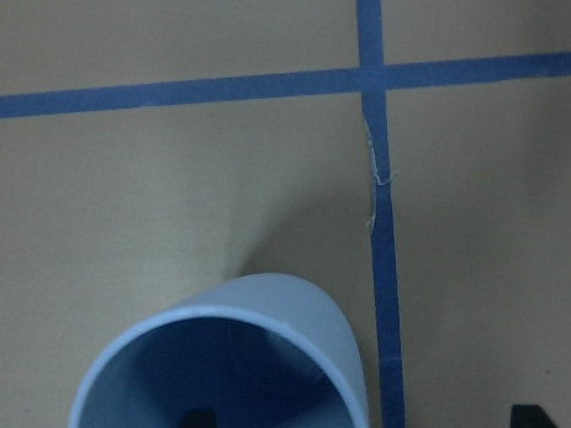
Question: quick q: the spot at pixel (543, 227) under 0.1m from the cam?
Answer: No

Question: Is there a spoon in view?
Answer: No, there is no spoon in view.

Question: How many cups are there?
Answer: There is one cup.

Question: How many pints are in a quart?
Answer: Two pints

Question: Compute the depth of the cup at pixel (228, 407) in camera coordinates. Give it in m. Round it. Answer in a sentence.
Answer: It's about 0.23m away.

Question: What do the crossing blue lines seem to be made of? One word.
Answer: Tape

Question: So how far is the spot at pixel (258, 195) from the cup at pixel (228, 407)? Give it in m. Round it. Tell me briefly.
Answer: About 0.09m apart.

